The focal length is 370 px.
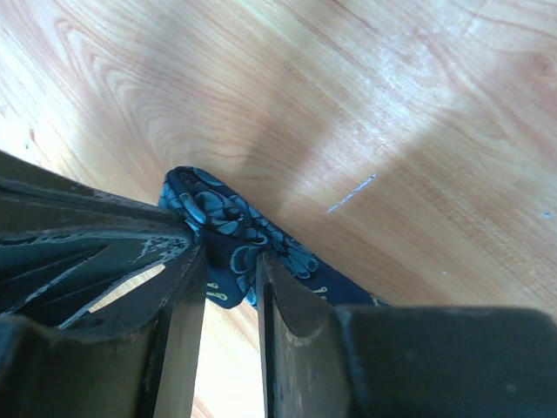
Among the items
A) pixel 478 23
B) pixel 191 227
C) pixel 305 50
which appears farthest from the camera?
pixel 191 227

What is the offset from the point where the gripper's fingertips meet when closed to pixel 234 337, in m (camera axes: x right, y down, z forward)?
(-0.003, 0.047, 0.038)

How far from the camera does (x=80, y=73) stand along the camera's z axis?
0.597 ft

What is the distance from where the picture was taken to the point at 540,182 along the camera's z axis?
0.334 feet

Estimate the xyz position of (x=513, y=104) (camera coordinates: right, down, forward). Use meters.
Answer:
(0.059, -0.026, 0.099)

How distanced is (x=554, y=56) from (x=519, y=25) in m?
0.01

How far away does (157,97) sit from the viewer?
0.526ft

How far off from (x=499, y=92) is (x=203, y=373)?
0.636 feet

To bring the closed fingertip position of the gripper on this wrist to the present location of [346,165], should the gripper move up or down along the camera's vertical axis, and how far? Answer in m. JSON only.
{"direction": "up", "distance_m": 0.032}

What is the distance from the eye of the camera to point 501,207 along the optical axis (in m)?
0.11

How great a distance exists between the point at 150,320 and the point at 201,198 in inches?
3.03

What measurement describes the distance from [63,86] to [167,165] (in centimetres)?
8.4

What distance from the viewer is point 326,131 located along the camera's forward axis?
4.98 inches

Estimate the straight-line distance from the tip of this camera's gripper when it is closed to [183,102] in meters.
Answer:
0.07

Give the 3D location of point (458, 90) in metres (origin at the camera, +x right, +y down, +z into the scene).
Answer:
(0.048, -0.032, 0.104)

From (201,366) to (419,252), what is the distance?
0.14 meters

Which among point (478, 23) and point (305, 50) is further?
point (305, 50)

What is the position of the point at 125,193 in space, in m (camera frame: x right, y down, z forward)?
(-0.082, -0.008, 0.194)

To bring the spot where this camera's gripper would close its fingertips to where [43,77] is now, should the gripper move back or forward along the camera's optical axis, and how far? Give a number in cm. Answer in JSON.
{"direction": "forward", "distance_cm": 5.2}

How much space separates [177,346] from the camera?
0.285ft

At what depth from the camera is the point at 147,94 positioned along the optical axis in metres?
0.16

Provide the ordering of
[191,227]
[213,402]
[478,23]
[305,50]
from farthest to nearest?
[213,402]
[191,227]
[305,50]
[478,23]

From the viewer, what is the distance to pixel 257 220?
145 millimetres

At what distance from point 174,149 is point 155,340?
0.371ft

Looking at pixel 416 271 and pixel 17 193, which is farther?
pixel 416 271

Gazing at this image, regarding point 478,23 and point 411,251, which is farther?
point 411,251

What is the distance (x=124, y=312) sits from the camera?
3.05 inches
